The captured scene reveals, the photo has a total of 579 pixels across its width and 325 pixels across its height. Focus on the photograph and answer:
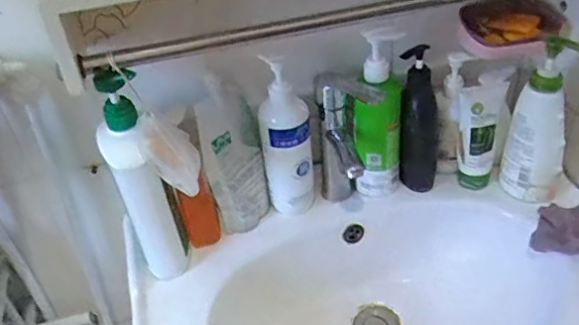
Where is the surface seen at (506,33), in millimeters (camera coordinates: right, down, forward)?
(287, -172, 743)

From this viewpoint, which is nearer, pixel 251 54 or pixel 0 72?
pixel 0 72

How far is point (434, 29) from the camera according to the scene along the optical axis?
69.7 cm

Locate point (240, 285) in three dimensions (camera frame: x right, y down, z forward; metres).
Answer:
(-0.067, 0.168, 0.762)

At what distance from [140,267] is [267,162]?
0.705 feet

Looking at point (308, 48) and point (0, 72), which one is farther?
point (308, 48)

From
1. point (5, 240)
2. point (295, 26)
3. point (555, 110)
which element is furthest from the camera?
point (5, 240)

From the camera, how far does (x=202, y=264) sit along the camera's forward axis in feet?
2.462

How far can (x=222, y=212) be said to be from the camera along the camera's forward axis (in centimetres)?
76.1

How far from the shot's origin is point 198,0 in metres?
0.653

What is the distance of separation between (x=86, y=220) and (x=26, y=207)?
84 millimetres

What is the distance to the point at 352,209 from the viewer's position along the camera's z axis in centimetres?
82.2

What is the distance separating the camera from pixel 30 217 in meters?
0.786

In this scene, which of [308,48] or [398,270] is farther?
[398,270]

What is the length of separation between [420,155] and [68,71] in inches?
18.85

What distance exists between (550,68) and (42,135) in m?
0.640

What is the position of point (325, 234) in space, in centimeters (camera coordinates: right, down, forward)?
(5.3, 10.5, 82.0)

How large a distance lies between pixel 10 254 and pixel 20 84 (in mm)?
290

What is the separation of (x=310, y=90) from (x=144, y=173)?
0.254m

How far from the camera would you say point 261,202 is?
796 millimetres

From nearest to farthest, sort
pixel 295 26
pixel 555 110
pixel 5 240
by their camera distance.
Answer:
pixel 295 26 → pixel 555 110 → pixel 5 240

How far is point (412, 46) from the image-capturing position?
0.717 metres

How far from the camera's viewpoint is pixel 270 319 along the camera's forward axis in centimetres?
76.0
